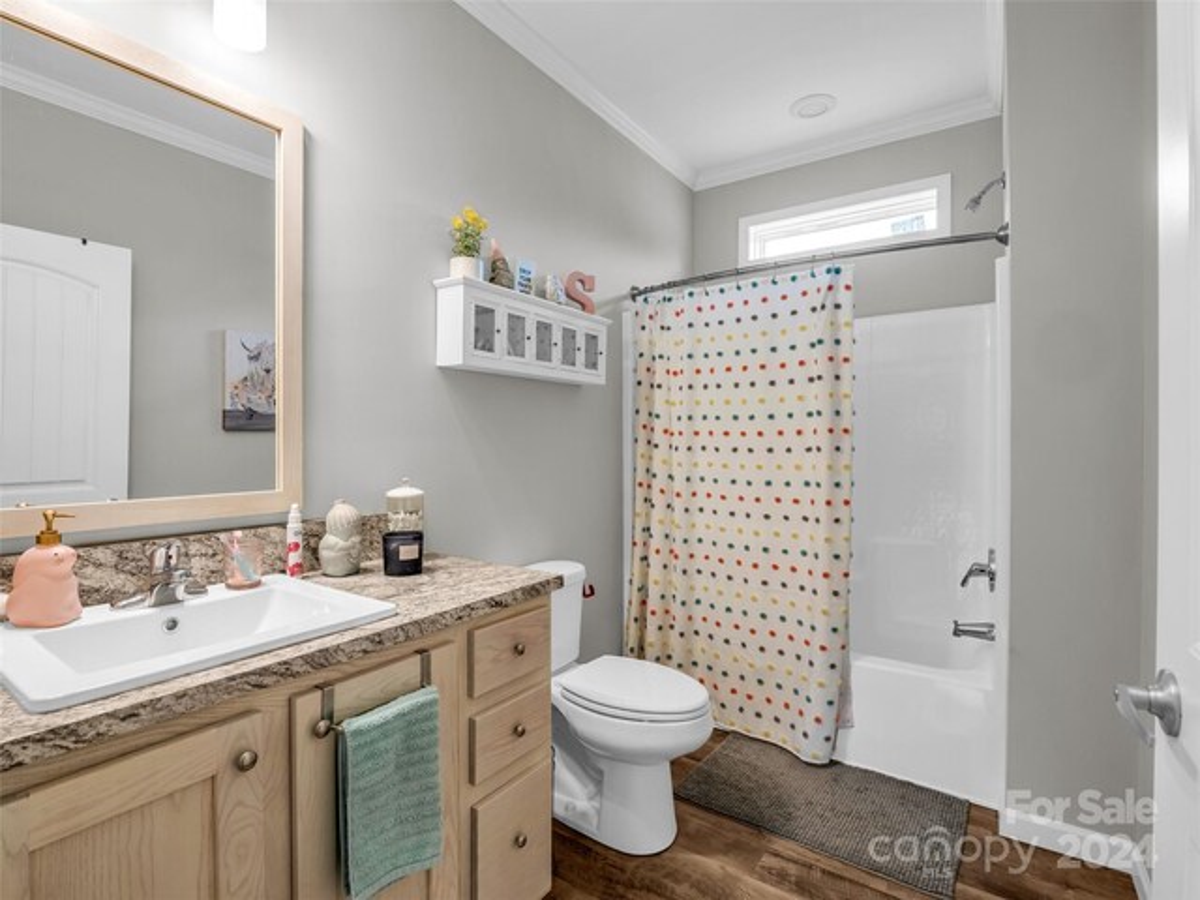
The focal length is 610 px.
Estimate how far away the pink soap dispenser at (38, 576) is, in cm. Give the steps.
Opposite edges: (44, 509), (43, 628)
Physical size: about 20.2 cm
Apparent size = sqrt((44 - 43)^2 + (628 - 509)^2) = 119 px
Distance = focal length * physical size / apparent size = 610 * 20.2 / 119 = 103.5 cm
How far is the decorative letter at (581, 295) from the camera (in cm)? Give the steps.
Opposite edges: (582, 271), (582, 310)
Physical size: about 15.4 cm
Apparent size = 310 - 271 = 39 px
Distance = focal length * physical size / apparent size = 610 * 15.4 / 39 = 240.9 cm
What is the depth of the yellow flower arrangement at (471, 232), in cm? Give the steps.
Opposite edges: (469, 208), (469, 257)
Physical size: about 15.2 cm
Apparent size = 257 - 208 = 49 px
Distance = focal length * physical size / apparent size = 610 * 15.2 / 49 = 189.2 cm
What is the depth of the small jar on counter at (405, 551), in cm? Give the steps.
Opposite edges: (403, 530), (403, 576)
Physical size: about 11.3 cm
Apparent size = 576 - 530 = 46 px
Distance = focal length * physical size / apparent size = 610 * 11.3 / 46 = 149.8 cm
